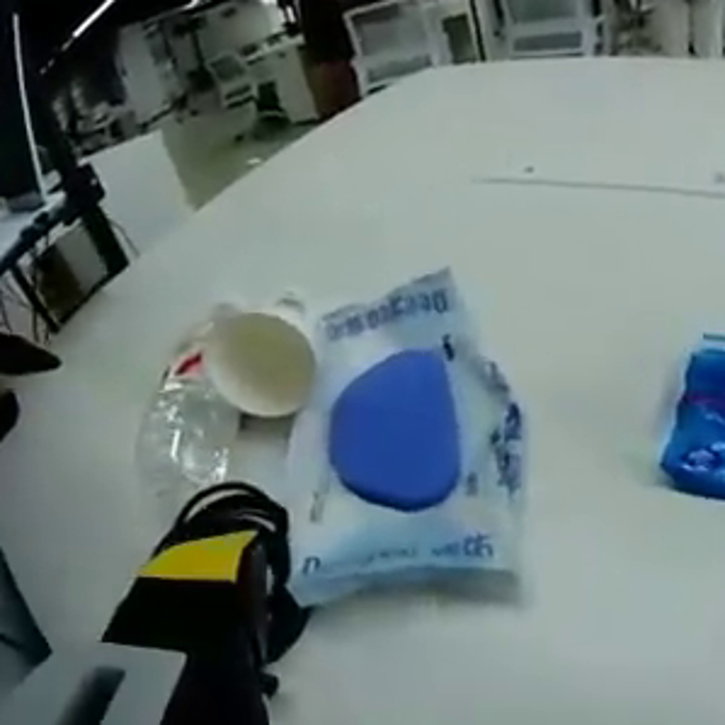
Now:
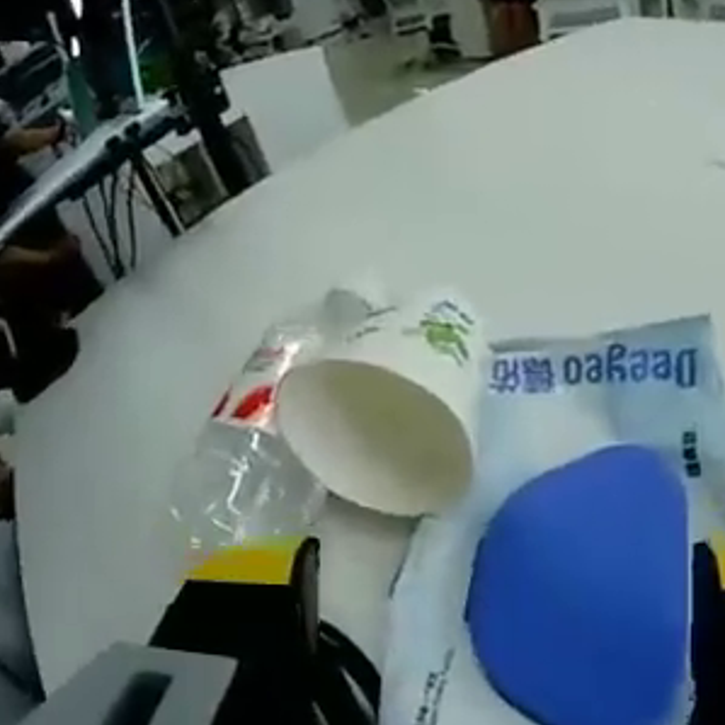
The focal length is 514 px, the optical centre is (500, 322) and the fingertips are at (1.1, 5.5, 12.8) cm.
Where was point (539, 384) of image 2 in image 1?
[355, 330]
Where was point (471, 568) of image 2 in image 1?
[328, 432]
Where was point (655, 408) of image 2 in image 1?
[424, 327]
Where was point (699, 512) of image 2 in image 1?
[456, 376]
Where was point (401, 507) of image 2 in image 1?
[283, 410]
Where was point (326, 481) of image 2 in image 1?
[238, 404]
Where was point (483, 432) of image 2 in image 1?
[324, 363]
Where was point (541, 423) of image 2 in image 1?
[358, 349]
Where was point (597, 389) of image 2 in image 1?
[389, 324]
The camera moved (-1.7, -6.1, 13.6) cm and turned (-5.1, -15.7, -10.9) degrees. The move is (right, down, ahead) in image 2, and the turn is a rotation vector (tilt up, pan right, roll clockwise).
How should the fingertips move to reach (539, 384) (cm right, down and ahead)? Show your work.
Match in image 1: (355, 330)
Lens distortion: small
Without the rotation = (355, 330) rotated by (5.1, 15.7, 10.9) degrees = (504, 271)
Shift in y = 271 − 384 = -113 px
Pixels from centre = 271 − 322 = -51 px
Depth = (focal length × move down − pixels from centre × move ahead) ÷ shift = (514 × (-6.1) − (-51) × 13.6) ÷ (-113) = (-3135.4 − (-693.6)) ÷ (-113) = -2441.8 ÷ (-113) = 21.6 cm
Right of the camera = (x − centre x) × depth ÷ focal length = (539 − 500) × 21.6 ÷ 514 = 1.6 cm
Down from the camera = (y − centre y) × depth ÷ focal length = (384 − 322) × 21.6 ÷ 514 = 2.6 cm
Offset = (right, down, depth) − fingertips = (1.6, 2.6, 21.6) − (1.1, 5.5, 12.8) = (0.5, -2.9, 8.8) cm
Between the fingers? no
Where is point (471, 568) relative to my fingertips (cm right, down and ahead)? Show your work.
Match in image 1: (328, 432)
Lens distortion: large, but it mostly cancels out here
Without the rotation = (328, 432) rotated by (5.1, 15.7, 10.9) degrees = (463, 361)
Shift in y = 361 − 568 = -207 px
Pixels from centre = 361 − 322 = 39 px
Depth = (focal length × move down − pixels from centre × move ahead) ÷ shift = (514 × (-6.1) − 39 × 13.6) ÷ (-207) = (-3135.4 − 530.4) ÷ (-207) = -3665.8 ÷ (-207) = 17.7 cm
Right of the camera ≈ -1.1 cm
Down from the camera ≈ 9.2 cm
Offset = (right, down, depth) − fingertips = (-1.1, 9.2, 17.7) − (1.1, 5.5, 12.8) = (-2.2, 3.7, 4.9) cm
Between the fingers? no
